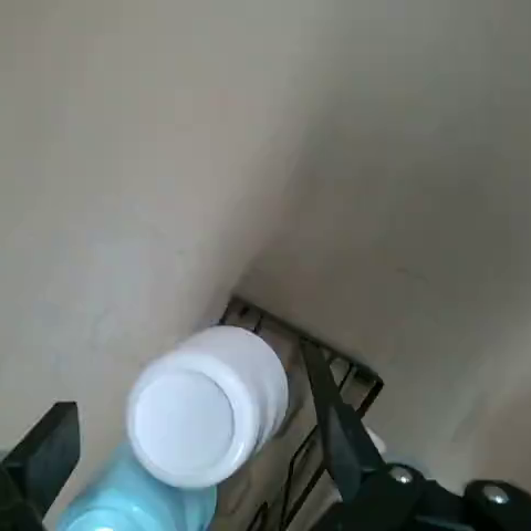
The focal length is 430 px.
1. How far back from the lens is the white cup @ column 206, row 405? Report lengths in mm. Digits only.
179
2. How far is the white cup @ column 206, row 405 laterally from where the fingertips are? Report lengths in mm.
left by 2
